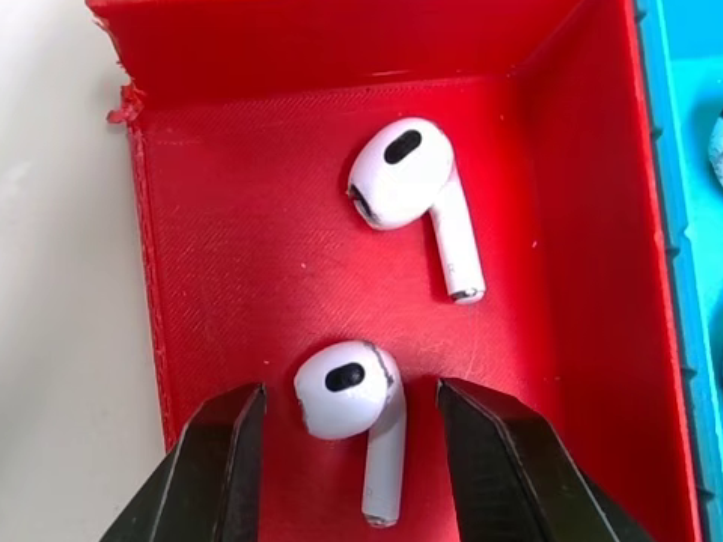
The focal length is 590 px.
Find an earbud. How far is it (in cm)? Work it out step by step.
Location: (348, 386)
Edges: (337, 345), (388, 526)
Span in pixels = √((388 - 337)² + (526 - 345)²) = 188 px
Real span ≈ 3.4 cm
Distance from the camera = focal length · real span / span in pixels = 590 · 3.4 / 188 = 10.7 cm
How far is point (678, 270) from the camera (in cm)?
8.6
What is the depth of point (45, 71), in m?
0.112
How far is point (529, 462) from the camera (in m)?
0.068
